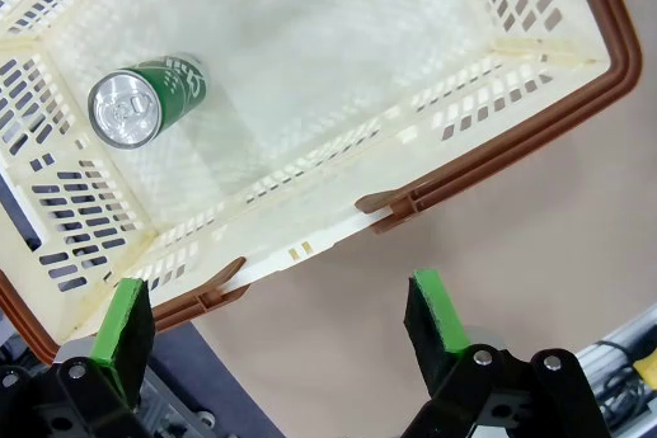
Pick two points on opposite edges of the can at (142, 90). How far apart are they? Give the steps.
Physical size ≈ 4.6 cm
Edges: (128, 66), (165, 129)
Size in pixels = √((165 - 128)² + (129 - 66)²) = 73 px
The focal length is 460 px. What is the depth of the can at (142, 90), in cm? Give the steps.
Distance = focal length · physical size / size in pixels = 460 · 4.6 / 73 = 29.0 cm
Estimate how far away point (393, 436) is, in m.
0.491
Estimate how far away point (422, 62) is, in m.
0.373
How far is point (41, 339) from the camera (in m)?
0.253
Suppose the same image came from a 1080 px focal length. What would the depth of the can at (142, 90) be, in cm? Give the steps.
Distance = focal length · physical size / size in pixels = 1080 · 4.6 / 73 = 68.1 cm
